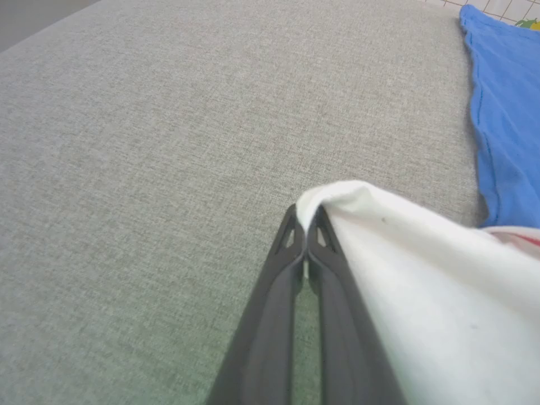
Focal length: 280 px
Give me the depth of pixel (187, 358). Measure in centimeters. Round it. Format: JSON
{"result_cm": 10}
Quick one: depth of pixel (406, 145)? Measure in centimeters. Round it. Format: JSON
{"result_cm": 15}
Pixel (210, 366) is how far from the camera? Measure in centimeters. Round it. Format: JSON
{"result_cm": 10}
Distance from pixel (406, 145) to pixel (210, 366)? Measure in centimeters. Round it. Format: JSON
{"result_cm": 14}
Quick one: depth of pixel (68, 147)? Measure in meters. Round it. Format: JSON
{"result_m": 0.15}
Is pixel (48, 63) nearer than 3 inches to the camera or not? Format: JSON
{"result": false}
